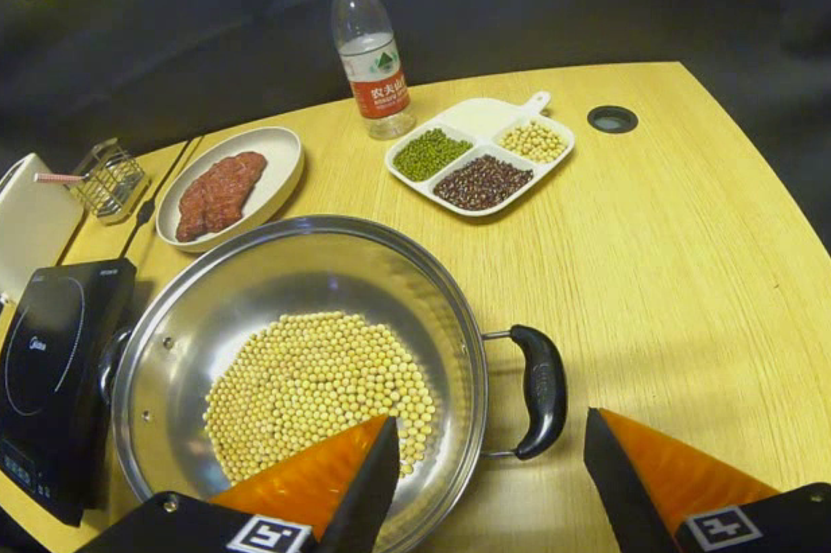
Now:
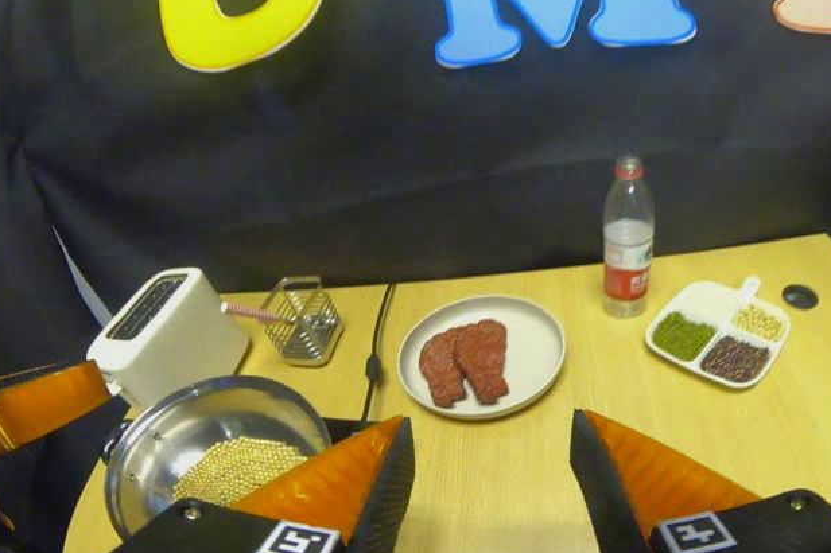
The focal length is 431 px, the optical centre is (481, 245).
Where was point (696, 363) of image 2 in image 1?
[429, 185]
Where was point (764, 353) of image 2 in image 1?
[526, 176]
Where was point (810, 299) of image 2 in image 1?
[626, 123]
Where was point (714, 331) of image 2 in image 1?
[468, 149]
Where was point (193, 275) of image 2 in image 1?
[28, 159]
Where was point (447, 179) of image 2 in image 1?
[220, 28]
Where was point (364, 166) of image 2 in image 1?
[154, 32]
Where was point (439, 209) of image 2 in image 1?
[220, 57]
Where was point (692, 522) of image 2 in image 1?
on the gripper
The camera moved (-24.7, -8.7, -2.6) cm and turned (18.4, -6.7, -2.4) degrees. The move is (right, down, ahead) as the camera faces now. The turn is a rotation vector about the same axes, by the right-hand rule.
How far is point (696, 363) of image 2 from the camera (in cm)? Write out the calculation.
Same point in image 1: (429, 185)
Lens distortion: too large to triangulate
Depth ≈ 43.0 cm
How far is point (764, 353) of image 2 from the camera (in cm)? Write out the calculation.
Same point in image 1: (526, 176)
Lens distortion: too large to triangulate
Depth ≈ 41.0 cm
